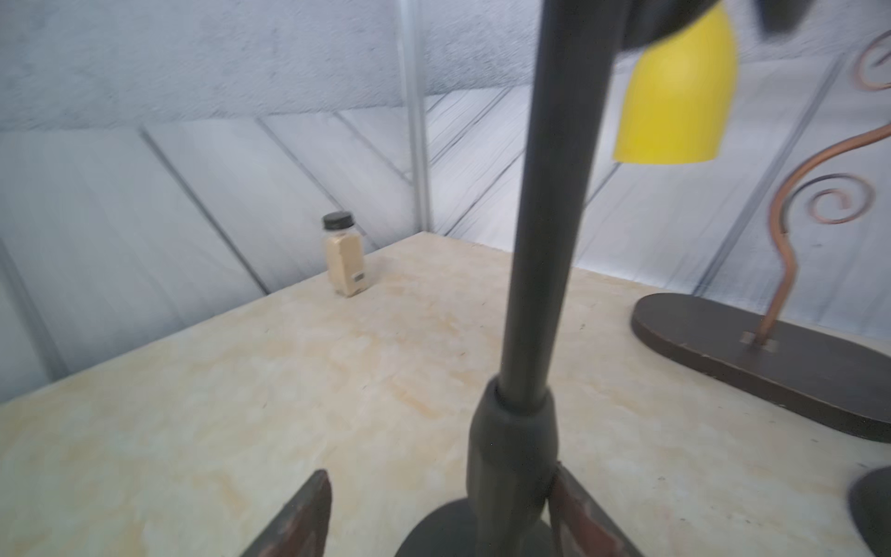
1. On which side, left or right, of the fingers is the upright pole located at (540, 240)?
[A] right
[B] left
A
